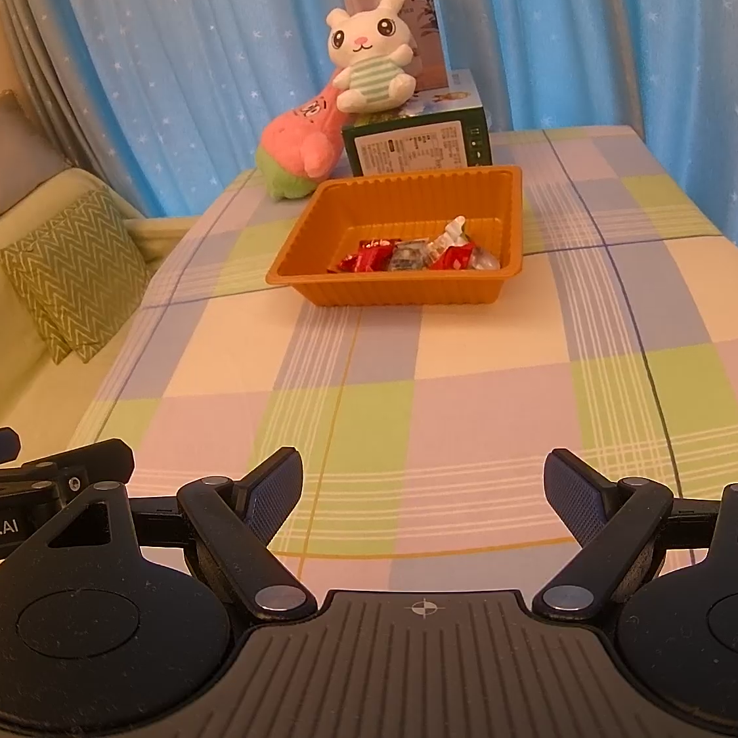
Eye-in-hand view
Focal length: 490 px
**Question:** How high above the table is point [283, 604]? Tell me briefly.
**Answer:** Its height is 283mm.

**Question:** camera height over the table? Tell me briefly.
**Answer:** It's 342mm up.

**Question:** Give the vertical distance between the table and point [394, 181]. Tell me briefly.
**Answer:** It's 66mm up.

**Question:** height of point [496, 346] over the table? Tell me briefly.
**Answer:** Its height is 0mm.

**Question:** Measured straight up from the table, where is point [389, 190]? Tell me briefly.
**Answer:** Its height is 55mm.

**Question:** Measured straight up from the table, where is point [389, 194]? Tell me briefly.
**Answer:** It's 49mm up.

